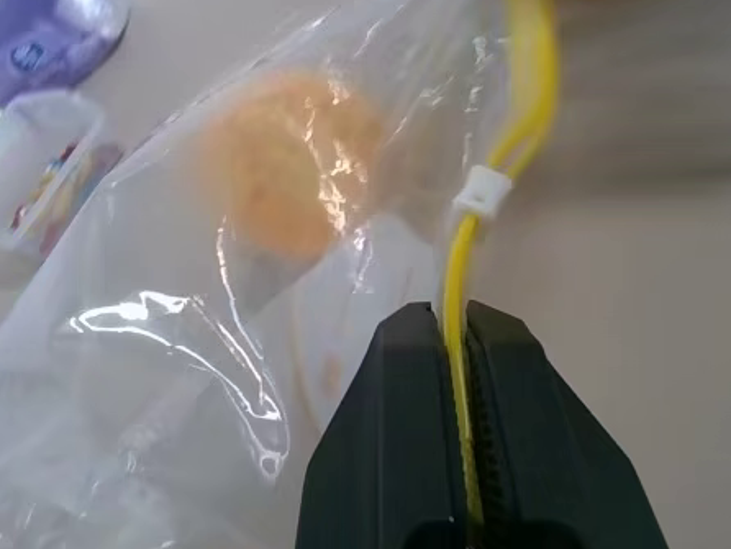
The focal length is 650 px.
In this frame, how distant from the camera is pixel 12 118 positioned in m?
0.412

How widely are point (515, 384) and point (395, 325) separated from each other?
0.018 m

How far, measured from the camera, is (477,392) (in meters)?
0.073

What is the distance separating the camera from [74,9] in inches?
18.19

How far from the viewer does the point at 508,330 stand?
0.080 metres

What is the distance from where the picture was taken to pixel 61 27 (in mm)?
460

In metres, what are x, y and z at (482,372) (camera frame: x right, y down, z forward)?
(0.013, 0.011, 0.073)

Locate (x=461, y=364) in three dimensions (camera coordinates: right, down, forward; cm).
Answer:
(1.2, 1.1, 8.0)

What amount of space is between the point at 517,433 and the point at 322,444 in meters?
0.020

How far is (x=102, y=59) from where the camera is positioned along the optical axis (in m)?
0.425

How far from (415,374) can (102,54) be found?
429 millimetres

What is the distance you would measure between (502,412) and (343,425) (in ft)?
0.056

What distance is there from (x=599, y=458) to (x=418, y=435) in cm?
1.8

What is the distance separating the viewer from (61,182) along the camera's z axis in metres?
0.352

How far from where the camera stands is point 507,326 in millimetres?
81

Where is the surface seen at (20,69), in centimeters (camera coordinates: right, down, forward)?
(-23.8, -14.2, 44.6)

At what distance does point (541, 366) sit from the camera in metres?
0.074
